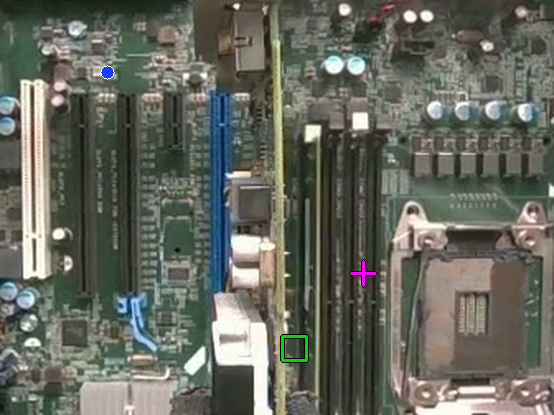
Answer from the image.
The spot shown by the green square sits 0.30m from the camera.
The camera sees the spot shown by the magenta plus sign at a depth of 0.30m.
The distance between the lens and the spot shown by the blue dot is 0.29m.
